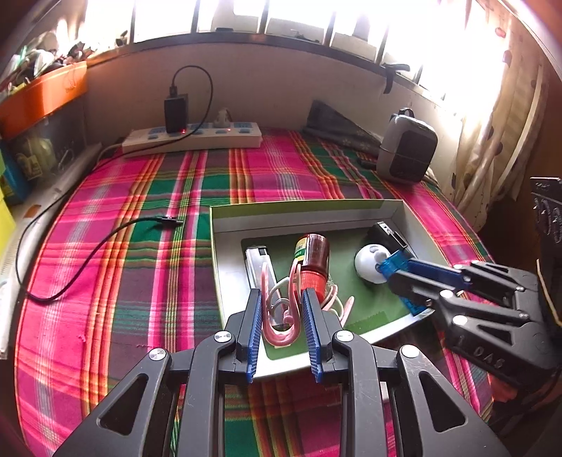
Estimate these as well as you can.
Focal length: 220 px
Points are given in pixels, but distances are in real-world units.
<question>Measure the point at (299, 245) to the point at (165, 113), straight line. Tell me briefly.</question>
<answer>Looks like 31.5 cm.</answer>
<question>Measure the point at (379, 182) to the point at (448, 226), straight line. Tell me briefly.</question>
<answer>Looks like 15.9 cm.</answer>
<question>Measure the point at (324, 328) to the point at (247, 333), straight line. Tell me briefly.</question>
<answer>Looks like 3.1 cm.</answer>
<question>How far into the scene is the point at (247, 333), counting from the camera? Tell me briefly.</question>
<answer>Roughly 8.1 cm.</answer>
